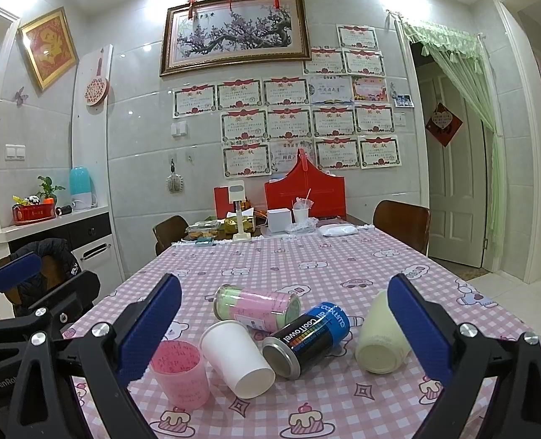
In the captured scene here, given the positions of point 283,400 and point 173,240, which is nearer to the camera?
point 283,400

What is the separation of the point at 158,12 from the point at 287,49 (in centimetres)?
103.3

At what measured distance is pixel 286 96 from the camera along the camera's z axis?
1420 millimetres

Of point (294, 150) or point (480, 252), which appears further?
point (480, 252)

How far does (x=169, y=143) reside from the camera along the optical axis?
1.469 m

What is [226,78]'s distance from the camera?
4.588 feet

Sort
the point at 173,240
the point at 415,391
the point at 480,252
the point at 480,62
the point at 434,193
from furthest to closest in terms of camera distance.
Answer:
the point at 434,193, the point at 480,252, the point at 480,62, the point at 173,240, the point at 415,391

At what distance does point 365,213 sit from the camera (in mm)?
1541

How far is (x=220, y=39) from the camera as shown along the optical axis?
1.336 metres

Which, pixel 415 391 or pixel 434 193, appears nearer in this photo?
pixel 415 391

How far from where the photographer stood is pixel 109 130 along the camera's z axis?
1.446m

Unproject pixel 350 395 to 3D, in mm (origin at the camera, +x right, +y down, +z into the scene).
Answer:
(89, 207, 240)

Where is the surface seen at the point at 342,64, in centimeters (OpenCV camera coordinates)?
(44.4, -97.2, 137.5)

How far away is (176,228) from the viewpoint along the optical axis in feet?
4.089

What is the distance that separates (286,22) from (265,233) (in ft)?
4.419

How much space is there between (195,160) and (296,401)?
1.446 m

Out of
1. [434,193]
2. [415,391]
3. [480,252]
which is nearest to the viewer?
[415,391]

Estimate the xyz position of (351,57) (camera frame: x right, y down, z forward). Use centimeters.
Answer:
(51.4, -103.7, 136.3)

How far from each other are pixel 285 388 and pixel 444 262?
257.1 centimetres

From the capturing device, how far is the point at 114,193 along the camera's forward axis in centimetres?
152.2

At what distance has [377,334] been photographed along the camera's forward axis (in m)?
0.259

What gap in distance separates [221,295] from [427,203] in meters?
1.614

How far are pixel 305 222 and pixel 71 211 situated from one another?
1390mm
